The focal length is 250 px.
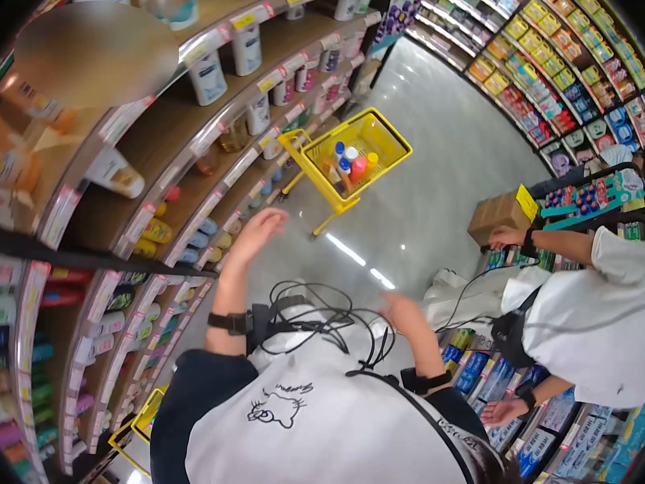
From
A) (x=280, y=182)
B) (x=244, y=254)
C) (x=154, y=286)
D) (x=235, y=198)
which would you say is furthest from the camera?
(x=280, y=182)

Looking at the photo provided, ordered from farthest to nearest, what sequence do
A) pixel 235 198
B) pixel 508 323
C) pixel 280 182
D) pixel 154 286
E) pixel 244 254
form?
pixel 280 182
pixel 235 198
pixel 154 286
pixel 508 323
pixel 244 254

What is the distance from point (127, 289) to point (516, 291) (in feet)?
3.657

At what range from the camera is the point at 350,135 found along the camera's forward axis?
1060 mm

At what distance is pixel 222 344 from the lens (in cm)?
33.3

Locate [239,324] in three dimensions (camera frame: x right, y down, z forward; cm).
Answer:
(-13.2, 12.9, 36.1)

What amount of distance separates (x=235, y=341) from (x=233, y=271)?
0.363 feet

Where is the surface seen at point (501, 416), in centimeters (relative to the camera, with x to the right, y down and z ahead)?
(55.8, 53.5, 47.2)

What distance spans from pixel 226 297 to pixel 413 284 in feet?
4.529

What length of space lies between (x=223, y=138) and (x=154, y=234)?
336mm

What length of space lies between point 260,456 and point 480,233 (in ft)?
5.560

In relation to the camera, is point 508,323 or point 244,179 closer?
point 508,323

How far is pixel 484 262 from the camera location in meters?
1.559

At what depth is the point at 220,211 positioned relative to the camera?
935 millimetres

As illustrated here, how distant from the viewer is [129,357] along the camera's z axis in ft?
2.650

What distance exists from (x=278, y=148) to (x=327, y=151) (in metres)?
0.213

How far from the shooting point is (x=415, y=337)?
40.8 cm

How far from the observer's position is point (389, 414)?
200 millimetres

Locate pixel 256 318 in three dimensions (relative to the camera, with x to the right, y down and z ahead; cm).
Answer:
(-11.8, 13.5, 41.8)

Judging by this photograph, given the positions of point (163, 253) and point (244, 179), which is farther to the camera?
point (244, 179)

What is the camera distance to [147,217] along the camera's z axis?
437 millimetres

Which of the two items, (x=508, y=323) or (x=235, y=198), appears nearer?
(x=508, y=323)

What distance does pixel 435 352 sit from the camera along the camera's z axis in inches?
15.22
